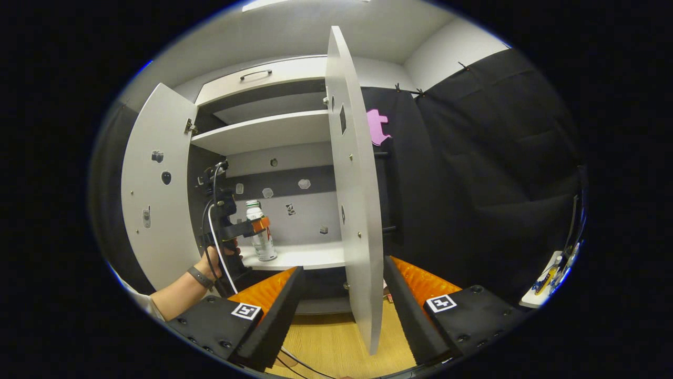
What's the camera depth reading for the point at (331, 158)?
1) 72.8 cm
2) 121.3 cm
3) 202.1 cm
1) 72.8 cm
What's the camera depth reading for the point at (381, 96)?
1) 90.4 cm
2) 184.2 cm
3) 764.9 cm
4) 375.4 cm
1) 90.4 cm
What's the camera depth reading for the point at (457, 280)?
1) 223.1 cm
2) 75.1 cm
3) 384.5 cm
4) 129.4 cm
2) 75.1 cm
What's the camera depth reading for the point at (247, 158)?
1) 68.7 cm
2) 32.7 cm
1) 68.7 cm
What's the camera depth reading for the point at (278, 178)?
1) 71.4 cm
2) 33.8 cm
1) 71.4 cm
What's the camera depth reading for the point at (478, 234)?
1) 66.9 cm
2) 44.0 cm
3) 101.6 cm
1) 66.9 cm
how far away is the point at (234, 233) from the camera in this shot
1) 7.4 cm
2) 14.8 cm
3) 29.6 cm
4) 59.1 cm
3) 29.6 cm
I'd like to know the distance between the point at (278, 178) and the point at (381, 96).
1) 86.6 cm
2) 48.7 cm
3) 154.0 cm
1) 86.6 cm
